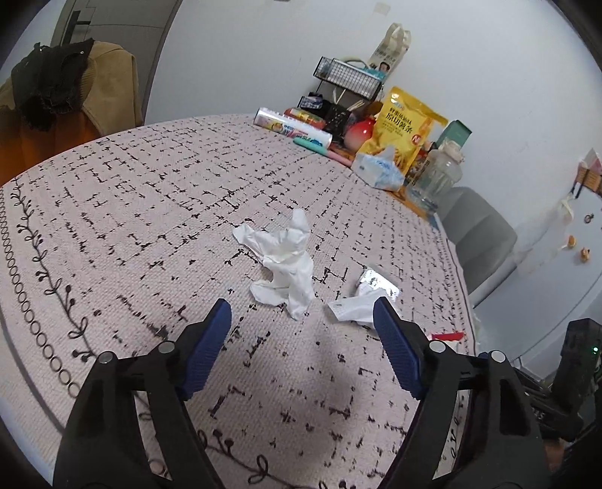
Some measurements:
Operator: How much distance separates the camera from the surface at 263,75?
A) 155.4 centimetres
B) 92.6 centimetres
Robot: B)
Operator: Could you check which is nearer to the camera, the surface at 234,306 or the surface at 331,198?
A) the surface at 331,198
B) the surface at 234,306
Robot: B)
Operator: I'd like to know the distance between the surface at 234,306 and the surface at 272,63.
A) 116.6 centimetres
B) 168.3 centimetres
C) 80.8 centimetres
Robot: A)
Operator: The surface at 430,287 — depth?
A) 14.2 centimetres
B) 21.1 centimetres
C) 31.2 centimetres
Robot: C)
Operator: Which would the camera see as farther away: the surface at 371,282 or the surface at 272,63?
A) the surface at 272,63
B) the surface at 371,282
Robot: A)
